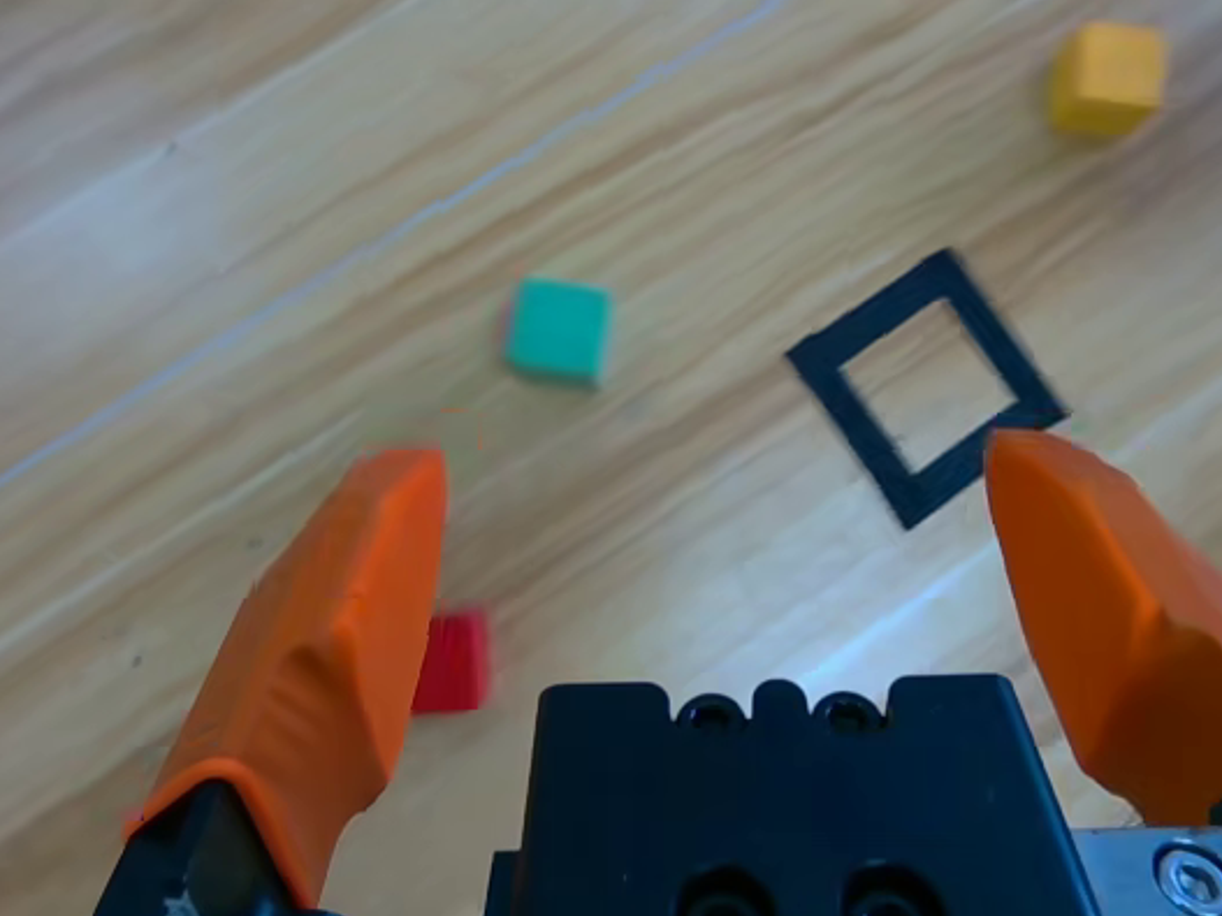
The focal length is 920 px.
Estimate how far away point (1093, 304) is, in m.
0.45
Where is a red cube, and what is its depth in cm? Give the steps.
Pixel: (448, 664)
Endpoints: (452, 613), (452, 713)
Size in pixels = 713 - 613 = 100 px
True size ≈ 4.2 cm
Distance from the camera = focal length × true size / size in pixels = 920 × 4.2 / 100 = 38.6 cm
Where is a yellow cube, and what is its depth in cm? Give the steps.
Pixel: (1104, 82)
Endpoints: (1098, 138), (1114, 21)
Size in pixels = √((1114 - 1098)² + (138 - 21)²) = 118 px
True size ≈ 5.4 cm
Distance from the camera = focal length × true size / size in pixels = 920 × 5.4 / 118 = 42.1 cm
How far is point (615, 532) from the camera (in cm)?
42.8
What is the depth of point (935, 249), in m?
0.45
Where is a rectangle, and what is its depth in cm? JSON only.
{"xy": [854, 437], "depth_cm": 43.7}
